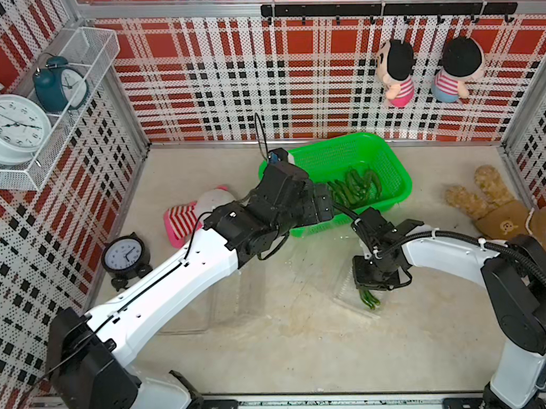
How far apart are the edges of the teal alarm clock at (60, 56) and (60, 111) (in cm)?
11.3
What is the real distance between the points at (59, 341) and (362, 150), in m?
0.840
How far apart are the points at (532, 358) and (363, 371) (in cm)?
38.7
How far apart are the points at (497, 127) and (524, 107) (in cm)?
11.1
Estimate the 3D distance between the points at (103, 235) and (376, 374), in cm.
79.2
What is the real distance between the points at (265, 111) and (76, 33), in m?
0.527
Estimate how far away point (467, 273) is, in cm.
56.7
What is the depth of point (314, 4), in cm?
90.8
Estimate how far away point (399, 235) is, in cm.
68.9
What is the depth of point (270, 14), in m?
0.905
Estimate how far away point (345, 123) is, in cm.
127.0
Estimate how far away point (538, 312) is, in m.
0.489
